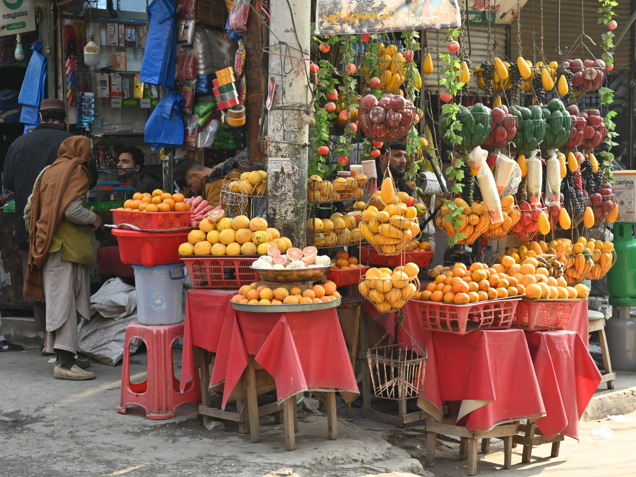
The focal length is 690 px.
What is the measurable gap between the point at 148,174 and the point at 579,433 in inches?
217

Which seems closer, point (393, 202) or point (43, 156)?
point (393, 202)

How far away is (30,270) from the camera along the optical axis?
19.5ft

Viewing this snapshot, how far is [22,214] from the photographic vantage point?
246 inches

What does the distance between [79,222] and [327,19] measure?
277 centimetres

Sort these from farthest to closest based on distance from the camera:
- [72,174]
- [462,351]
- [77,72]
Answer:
[77,72] → [72,174] → [462,351]

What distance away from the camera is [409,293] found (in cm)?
447

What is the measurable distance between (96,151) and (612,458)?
6.75 m

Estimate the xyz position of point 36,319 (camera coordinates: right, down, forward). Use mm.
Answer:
(-2576, 740, 6350)

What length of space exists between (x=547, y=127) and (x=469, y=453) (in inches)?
101

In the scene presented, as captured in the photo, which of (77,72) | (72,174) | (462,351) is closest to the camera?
(462,351)

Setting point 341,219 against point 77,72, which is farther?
point 77,72

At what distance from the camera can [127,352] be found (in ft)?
16.6

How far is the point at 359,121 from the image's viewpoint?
16.3 ft

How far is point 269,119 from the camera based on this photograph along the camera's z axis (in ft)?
16.5

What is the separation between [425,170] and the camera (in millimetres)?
7440

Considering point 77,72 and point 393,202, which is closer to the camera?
point 393,202

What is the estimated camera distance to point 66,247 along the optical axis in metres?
5.86

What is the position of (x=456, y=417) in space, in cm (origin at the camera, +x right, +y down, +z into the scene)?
(99, 127, 491)

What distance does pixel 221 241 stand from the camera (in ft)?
15.6

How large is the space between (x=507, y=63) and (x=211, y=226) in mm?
2824

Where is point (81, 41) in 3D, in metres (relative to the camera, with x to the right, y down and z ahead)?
(-2.76, -2.30, 8.10)

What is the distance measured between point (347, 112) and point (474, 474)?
113 inches
